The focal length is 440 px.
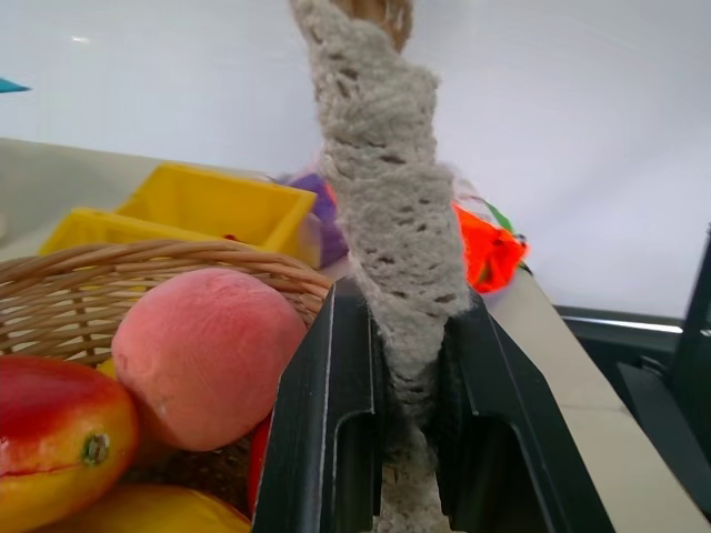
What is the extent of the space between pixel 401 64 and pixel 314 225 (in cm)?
33.6

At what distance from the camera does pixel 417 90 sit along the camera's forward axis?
0.062 meters

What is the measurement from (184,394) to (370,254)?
11.9 centimetres

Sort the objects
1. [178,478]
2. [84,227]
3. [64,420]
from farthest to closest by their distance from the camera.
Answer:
[84,227] → [178,478] → [64,420]

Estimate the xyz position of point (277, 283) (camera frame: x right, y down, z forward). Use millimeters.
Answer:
(-35, 8, 210)

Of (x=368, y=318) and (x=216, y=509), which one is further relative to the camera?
(x=216, y=509)

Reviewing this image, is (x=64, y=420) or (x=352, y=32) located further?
(x=64, y=420)

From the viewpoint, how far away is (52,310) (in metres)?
0.198

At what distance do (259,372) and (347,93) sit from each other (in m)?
0.125

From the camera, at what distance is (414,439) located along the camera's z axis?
68 millimetres

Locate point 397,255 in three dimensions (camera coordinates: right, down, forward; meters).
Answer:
(0.007, -0.002, 0.064)

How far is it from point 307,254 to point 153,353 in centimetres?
25.0

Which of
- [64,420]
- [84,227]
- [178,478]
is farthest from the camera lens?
[84,227]

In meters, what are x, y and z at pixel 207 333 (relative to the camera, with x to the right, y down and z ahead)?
(-0.051, 0.024, 0.157)

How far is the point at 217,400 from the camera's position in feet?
0.519

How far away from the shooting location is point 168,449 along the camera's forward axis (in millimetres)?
171

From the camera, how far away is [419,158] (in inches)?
2.48

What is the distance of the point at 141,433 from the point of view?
0.521ft

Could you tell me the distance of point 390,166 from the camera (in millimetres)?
62

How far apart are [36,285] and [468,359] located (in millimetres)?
202

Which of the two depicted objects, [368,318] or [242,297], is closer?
[368,318]

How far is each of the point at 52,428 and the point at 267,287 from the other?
0.085 meters

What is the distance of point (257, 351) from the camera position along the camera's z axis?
0.534 feet
